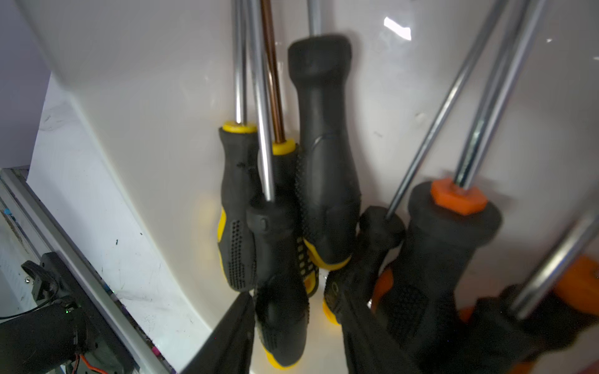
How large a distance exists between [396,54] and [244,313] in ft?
0.342

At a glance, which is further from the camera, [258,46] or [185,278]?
[185,278]

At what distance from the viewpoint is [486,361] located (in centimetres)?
6.7

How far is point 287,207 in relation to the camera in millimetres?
81

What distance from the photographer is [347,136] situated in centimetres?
7.7

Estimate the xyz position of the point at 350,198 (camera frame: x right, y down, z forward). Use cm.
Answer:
(2.0, 0.5, 7.9)

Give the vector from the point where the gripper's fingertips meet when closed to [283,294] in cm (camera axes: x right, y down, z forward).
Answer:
(-0.6, -0.8, -0.9)

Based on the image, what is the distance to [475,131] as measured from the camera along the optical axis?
6.6cm

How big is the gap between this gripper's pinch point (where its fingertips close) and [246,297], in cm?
2.3

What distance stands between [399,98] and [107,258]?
12.65 inches

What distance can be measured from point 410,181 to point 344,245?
1.40 inches

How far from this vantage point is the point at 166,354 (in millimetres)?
202

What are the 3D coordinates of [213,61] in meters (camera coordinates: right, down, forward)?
(-0.031, -0.042, 0.078)

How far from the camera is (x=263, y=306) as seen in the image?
0.088m

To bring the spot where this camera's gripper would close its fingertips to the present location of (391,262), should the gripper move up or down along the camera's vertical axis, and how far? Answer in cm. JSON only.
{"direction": "up", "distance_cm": 1.9}

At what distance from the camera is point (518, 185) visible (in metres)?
0.069

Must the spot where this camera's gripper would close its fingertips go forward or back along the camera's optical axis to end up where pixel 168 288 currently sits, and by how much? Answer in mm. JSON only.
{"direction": "forward", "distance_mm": 107}

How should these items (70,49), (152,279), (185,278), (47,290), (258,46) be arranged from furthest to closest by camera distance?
(47,290)
(152,279)
(185,278)
(258,46)
(70,49)

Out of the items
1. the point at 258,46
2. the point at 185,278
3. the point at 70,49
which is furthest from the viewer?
the point at 185,278

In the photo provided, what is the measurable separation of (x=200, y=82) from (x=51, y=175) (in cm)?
37.6

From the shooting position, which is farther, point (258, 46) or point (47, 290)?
point (47, 290)

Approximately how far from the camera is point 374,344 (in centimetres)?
6.6

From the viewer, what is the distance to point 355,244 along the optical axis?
92 mm

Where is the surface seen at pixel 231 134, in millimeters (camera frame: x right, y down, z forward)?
(-25, -18, 81)

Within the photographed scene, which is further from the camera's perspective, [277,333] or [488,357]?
[277,333]

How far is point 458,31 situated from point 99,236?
0.348 metres

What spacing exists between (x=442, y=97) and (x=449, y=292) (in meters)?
0.062
